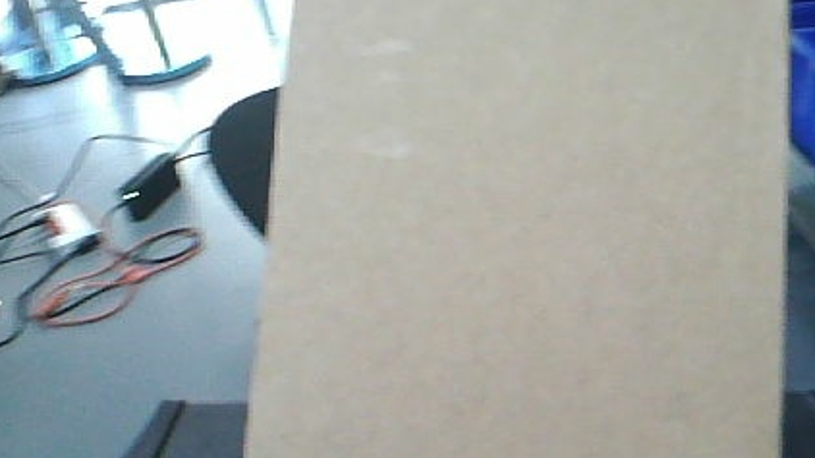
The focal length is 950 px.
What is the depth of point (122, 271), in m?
2.087
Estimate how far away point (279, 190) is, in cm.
8.4
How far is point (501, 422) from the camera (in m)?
0.080
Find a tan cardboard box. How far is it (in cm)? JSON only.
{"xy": [526, 250], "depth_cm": 8.2}
